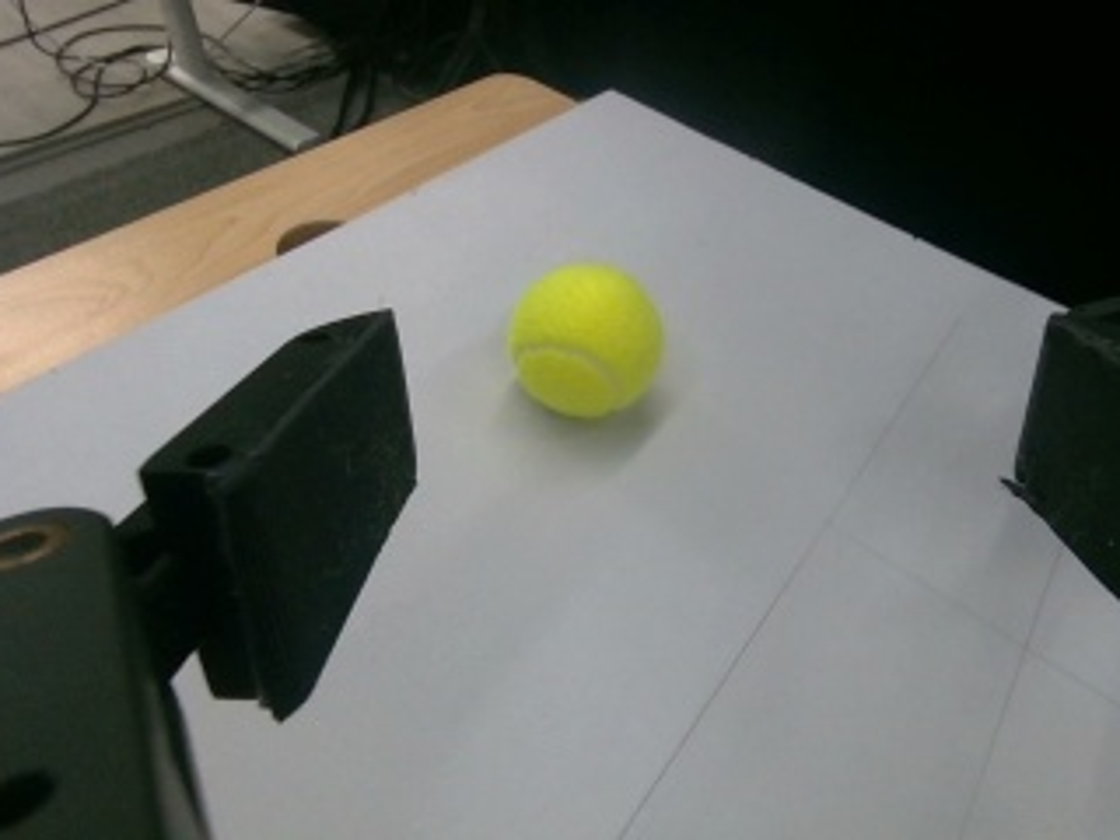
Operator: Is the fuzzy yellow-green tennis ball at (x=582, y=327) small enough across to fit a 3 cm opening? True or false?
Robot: false
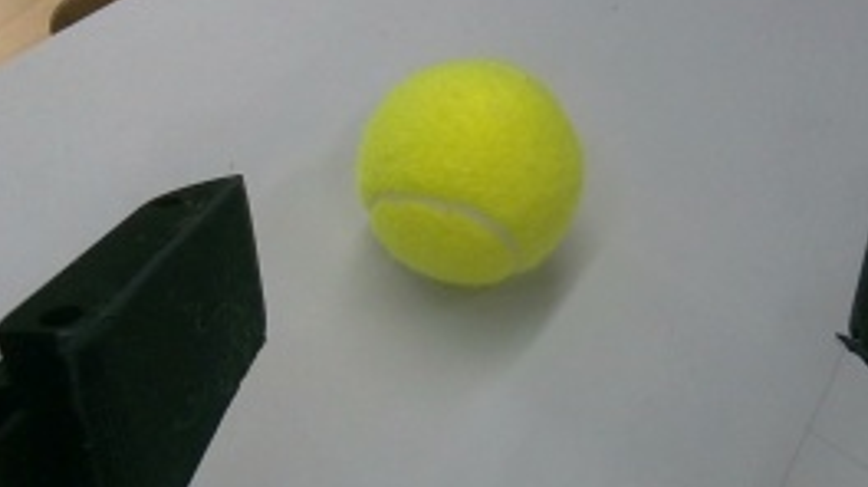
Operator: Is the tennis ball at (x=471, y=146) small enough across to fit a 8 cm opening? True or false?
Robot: true
